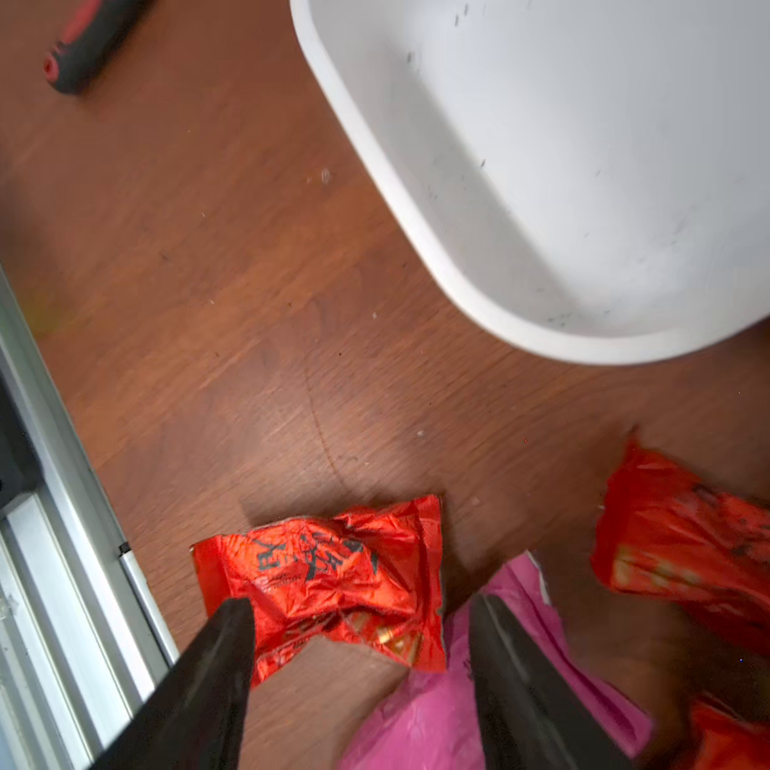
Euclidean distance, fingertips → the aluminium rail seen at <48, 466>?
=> Around 19.6 centimeters, I'd say.
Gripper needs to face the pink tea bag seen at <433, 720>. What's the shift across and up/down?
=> The move is 2.1 centimeters to the right and 6.2 centimeters down.
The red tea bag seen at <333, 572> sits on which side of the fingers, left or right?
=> That's left.
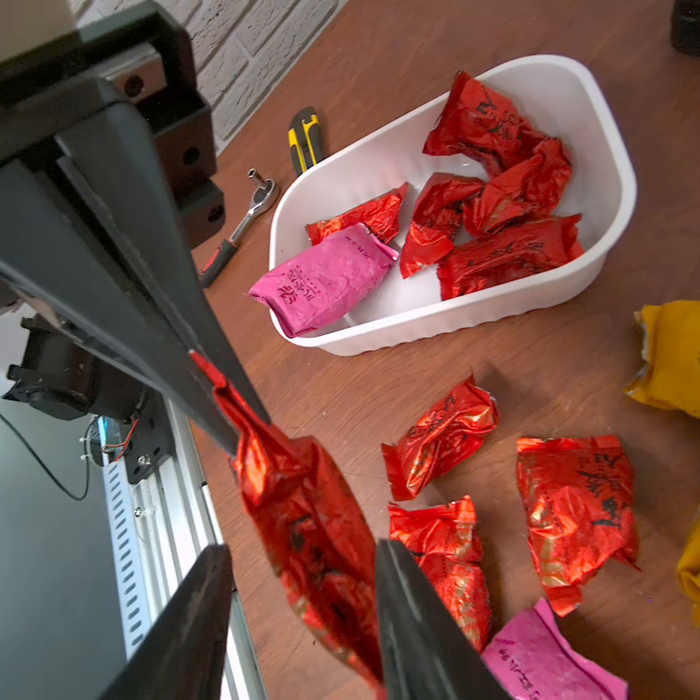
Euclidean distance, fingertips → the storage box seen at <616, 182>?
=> Around 28.7 centimeters, I'd say.
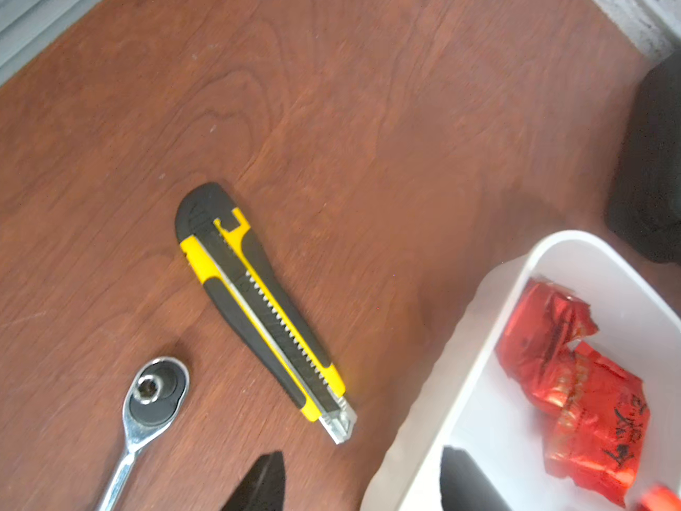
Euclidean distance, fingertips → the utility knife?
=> Around 12.9 centimeters, I'd say.
